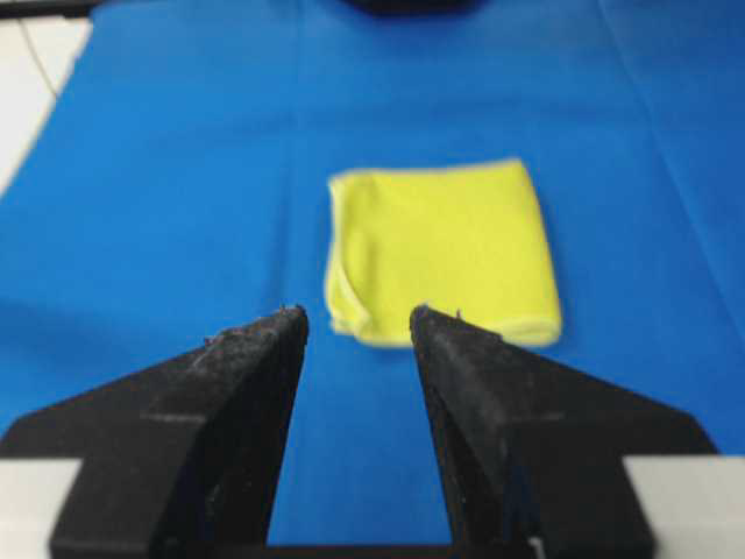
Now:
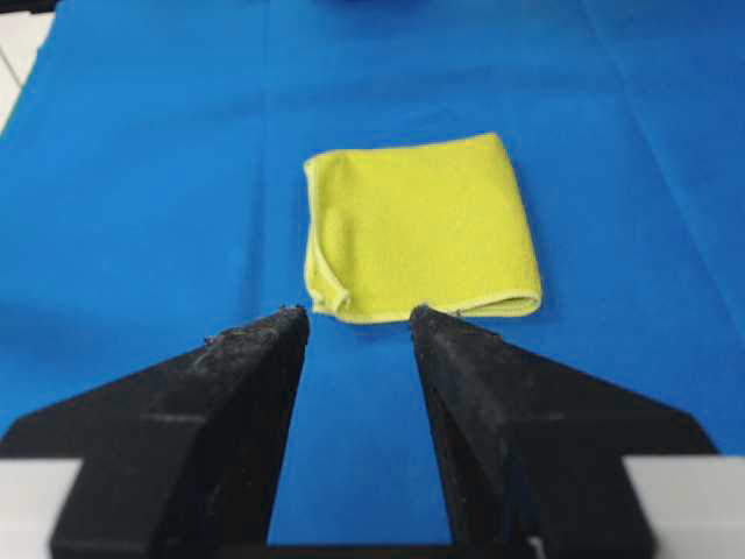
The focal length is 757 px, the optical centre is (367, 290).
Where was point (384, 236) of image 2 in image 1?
[406, 258]
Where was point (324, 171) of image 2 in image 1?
[349, 192]
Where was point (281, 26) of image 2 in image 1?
[312, 46]
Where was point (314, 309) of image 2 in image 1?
[334, 328]
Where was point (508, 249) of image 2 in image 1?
[528, 276]
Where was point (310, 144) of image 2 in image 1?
[336, 164]
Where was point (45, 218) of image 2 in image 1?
[75, 226]
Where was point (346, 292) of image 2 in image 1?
[366, 313]
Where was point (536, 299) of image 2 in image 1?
[554, 327]
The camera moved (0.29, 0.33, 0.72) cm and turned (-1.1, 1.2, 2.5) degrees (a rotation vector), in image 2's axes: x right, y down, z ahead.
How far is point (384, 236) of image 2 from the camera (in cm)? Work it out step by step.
Same point in image 1: (406, 258)
Lens distortion: small
Without the rotation = (406, 258) rotated by (1.1, -1.2, -2.5) degrees = (388, 242)
Shift in y = 242 - 236 = 6 px, too small to triangulate
Depth ≈ 48.5 cm
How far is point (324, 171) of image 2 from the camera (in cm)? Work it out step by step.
Same point in image 1: (349, 192)
Lens distortion: small
Without the rotation = (349, 192) rotated by (1.1, -1.2, -2.5) degrees = (328, 178)
Shift in y = 178 - 171 = 7 px, too small to triangulate
Depth ≈ 52.9 cm
